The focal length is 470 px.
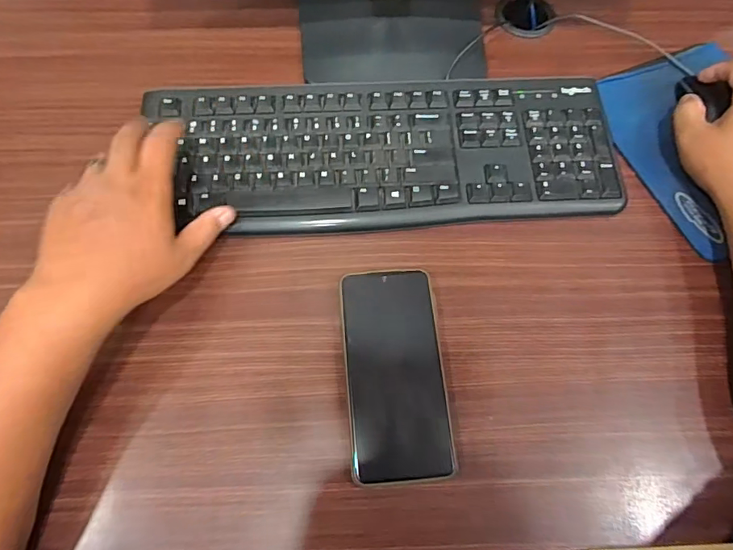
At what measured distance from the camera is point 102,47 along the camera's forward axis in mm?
485

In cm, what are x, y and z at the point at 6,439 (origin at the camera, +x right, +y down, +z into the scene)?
(-21.8, 10.0, 28.2)

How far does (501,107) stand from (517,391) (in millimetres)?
264

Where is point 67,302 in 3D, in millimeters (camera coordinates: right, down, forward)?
(-190, 17, 297)

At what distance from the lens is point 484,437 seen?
14.43 inches

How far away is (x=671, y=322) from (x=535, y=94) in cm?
24.3

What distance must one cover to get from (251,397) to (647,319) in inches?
13.26

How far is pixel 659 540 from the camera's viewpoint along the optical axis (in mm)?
346

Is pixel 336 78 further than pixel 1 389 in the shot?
Yes

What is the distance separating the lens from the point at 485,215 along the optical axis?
1.386 feet

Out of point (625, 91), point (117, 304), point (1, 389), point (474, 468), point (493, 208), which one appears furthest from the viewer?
point (625, 91)

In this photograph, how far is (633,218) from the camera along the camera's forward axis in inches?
17.03

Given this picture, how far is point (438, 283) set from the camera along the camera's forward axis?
0.40m

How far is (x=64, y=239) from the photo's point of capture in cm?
31.0

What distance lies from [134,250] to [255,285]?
103 mm

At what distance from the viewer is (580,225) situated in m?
0.42

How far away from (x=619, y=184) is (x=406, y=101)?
211 millimetres

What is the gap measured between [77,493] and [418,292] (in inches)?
11.80

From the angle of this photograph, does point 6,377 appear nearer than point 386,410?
Yes

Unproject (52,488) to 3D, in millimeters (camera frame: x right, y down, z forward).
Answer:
(-231, 157, 345)

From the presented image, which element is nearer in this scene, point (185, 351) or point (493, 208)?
point (185, 351)

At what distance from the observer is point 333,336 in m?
0.39

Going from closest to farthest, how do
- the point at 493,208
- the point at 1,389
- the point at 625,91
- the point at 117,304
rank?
the point at 1,389, the point at 117,304, the point at 493,208, the point at 625,91
